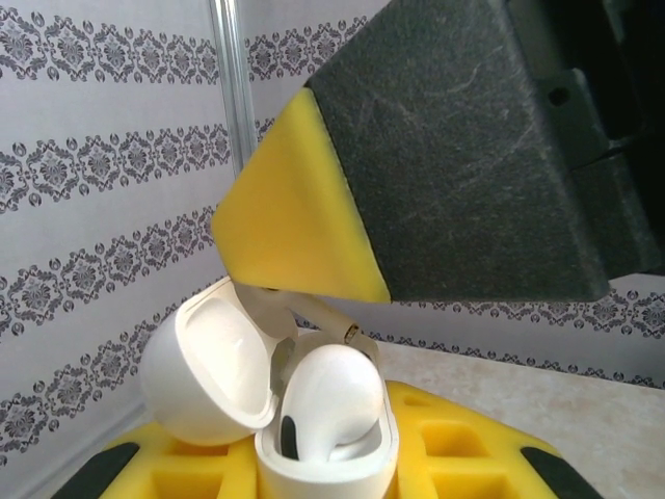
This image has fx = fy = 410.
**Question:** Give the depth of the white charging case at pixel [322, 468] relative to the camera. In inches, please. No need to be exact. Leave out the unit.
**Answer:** 2

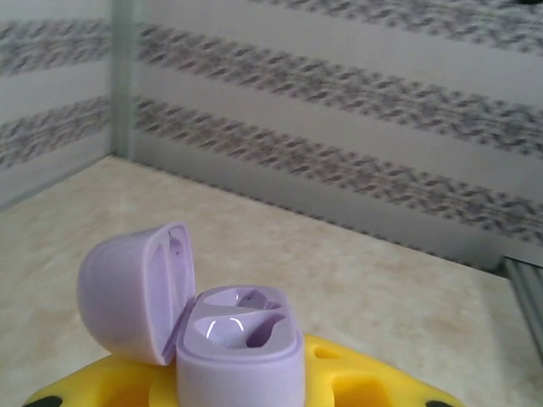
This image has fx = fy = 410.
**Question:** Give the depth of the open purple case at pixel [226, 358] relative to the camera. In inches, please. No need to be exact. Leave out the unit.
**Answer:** 2

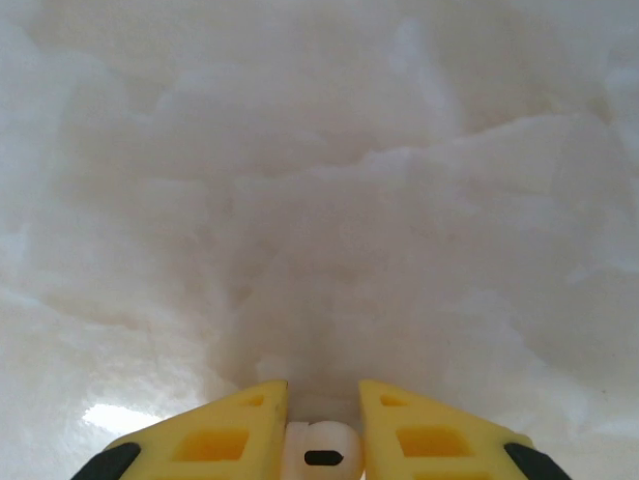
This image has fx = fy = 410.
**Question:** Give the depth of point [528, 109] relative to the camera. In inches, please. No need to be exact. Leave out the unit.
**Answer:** 3

